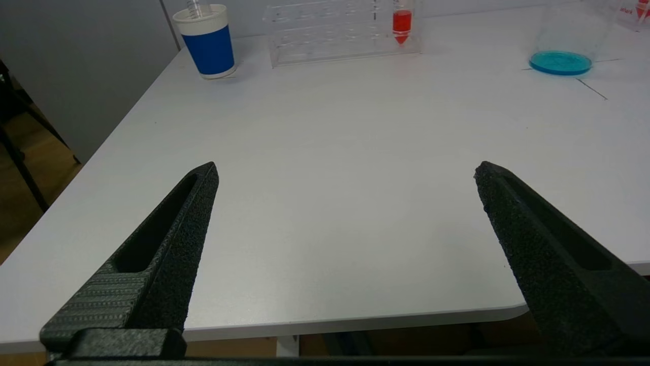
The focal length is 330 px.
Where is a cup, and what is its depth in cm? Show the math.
Location: (204, 31)
Edge pixels: (187, 46), (230, 38)
Span in the image = sqrt((230 - 187)**2 + (46 - 38)**2) = 44 px
True span ~ 6.5 cm
Distance = focal length * true span / span in the image = 330 * 6.5 / 44 = 48.8 cm
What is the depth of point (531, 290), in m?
0.087
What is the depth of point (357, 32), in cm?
55.6
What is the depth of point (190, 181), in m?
0.108
